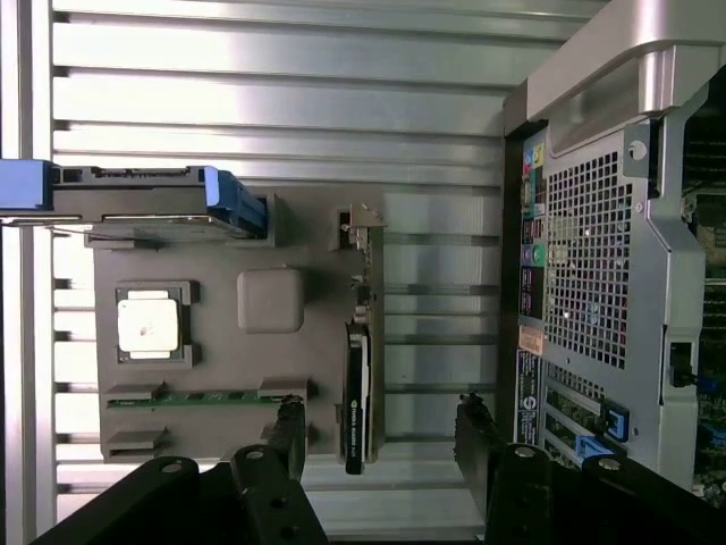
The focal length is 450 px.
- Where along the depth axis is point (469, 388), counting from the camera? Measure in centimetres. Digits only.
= 35.9
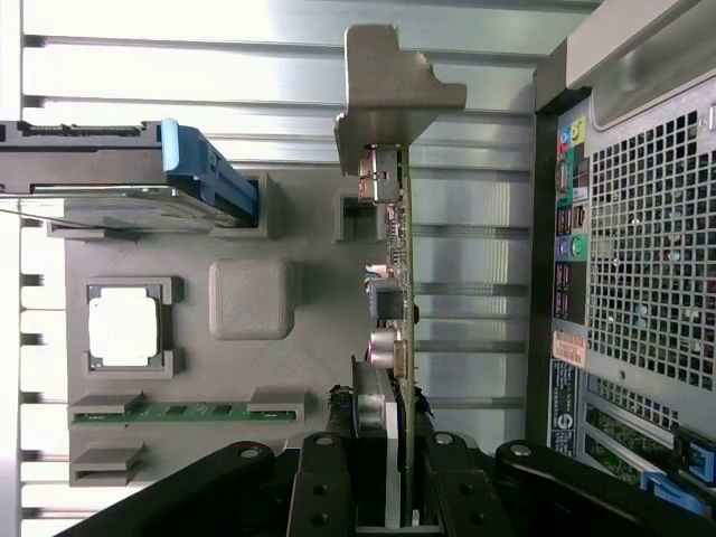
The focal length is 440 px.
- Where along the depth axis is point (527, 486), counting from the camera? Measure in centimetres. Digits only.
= 9.6
